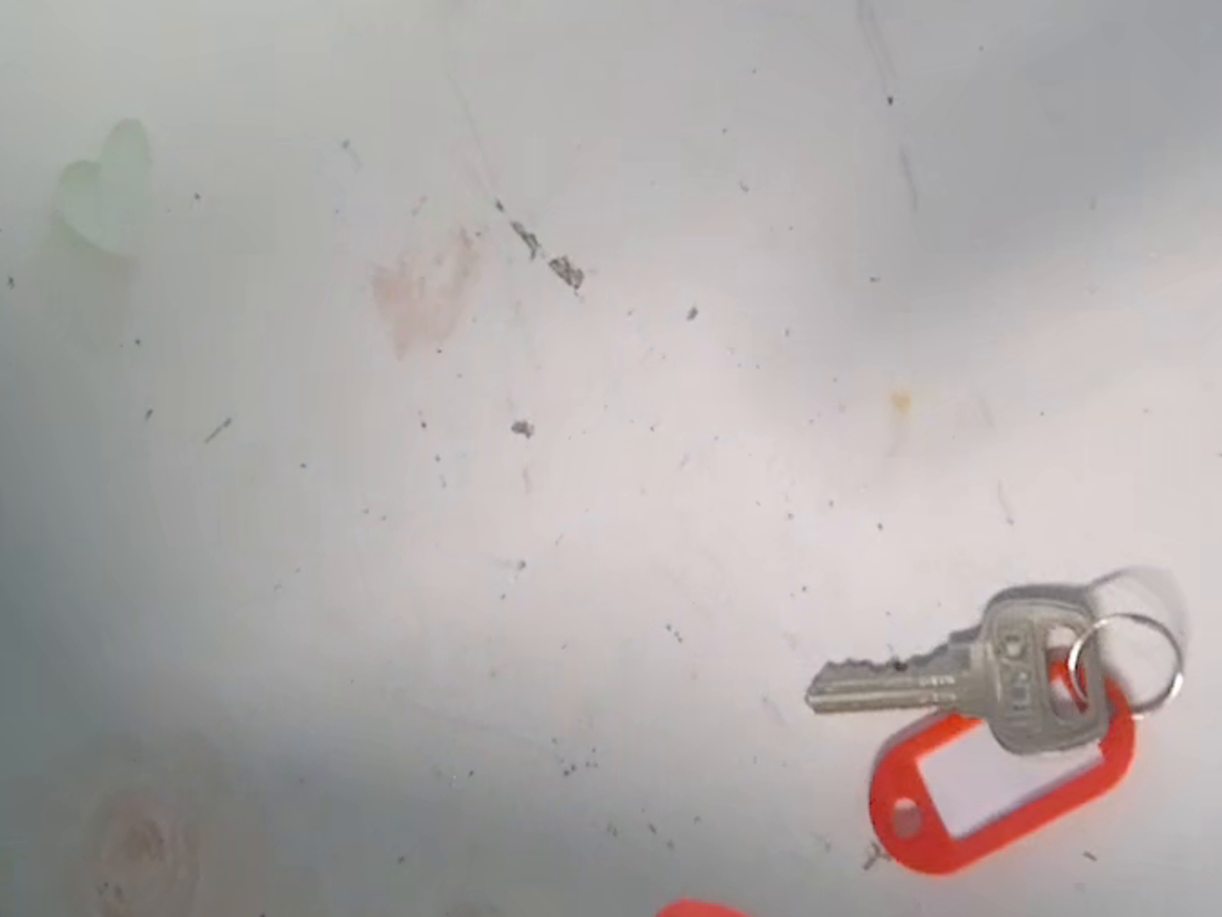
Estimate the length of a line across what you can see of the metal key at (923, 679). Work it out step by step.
Real size ≈ 4.5 cm
Opposite edges: (808, 690), (1056, 667)
Size in the image = sqrt((1056 - 808)^2 + (690 - 667)^2) = 249 px
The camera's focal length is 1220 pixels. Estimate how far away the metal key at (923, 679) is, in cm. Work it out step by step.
Depth = focal length * real size / size in the image = 1220 * 4.5 / 249 = 22.0 cm
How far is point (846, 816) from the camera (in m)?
0.230
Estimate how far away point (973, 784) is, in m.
0.220
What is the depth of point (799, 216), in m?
0.242
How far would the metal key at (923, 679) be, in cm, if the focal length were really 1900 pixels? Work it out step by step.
Depth = focal length * real size / size in the image = 1900 * 4.5 / 249 = 34.3 cm
